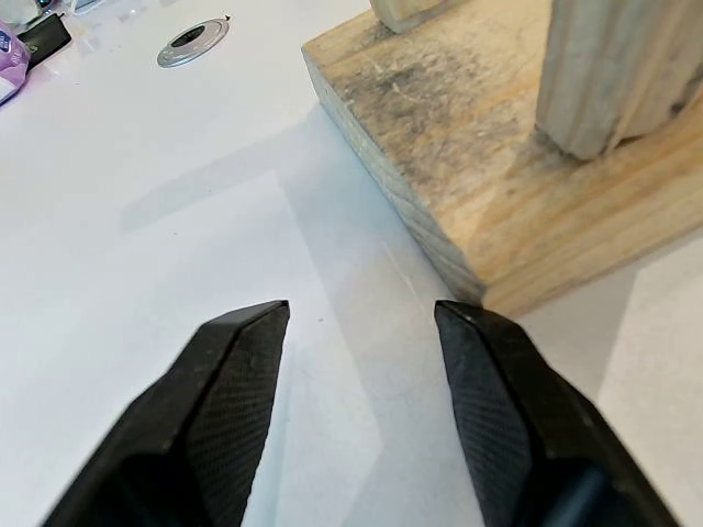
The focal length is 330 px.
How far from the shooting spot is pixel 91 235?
0.600 ft

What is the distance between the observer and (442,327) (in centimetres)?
8.8

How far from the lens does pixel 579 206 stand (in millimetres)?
81

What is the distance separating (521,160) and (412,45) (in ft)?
0.28

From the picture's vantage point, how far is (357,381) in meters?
0.11

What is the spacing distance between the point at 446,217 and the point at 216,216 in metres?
0.12

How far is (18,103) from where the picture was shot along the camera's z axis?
32.9 centimetres

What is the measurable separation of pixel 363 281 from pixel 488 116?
6.8 cm

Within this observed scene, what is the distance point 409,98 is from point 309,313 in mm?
87

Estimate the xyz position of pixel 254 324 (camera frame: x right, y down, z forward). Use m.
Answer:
(-0.024, 0.009, 0.076)

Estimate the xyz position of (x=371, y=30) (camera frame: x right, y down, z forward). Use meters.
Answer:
(0.007, -0.121, 0.157)

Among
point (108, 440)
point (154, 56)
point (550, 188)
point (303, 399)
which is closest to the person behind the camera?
point (108, 440)

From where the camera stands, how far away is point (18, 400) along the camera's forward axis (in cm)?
13.9

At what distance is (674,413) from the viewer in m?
0.08

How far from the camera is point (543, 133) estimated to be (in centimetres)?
9.4

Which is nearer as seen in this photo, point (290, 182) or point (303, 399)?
point (303, 399)

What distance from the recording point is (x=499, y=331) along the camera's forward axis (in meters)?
0.07

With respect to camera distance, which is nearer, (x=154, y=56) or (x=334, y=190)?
(x=334, y=190)

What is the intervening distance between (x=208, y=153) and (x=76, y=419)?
0.14 metres

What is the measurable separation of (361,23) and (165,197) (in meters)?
0.14

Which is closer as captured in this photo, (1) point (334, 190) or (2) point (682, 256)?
(2) point (682, 256)

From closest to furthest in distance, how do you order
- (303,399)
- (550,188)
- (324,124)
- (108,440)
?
(108,440) → (550,188) → (303,399) → (324,124)

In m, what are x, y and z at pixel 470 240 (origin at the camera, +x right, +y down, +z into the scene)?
(0.029, -0.011, 0.085)
